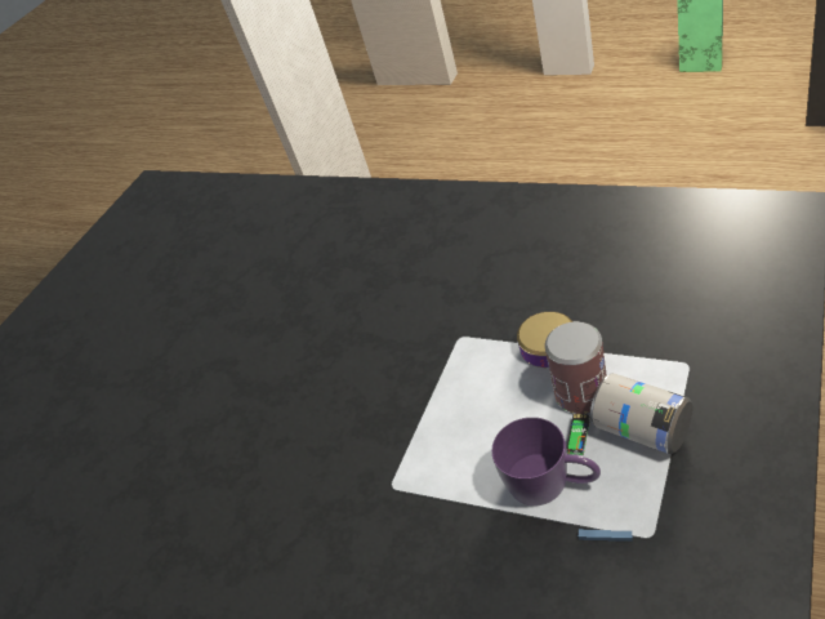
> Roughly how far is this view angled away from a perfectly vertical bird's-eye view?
About 48°
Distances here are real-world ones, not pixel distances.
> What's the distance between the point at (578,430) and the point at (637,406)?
About 0.098 m
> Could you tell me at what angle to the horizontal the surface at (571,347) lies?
About 0°
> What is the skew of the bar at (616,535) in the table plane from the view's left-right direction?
About 12°
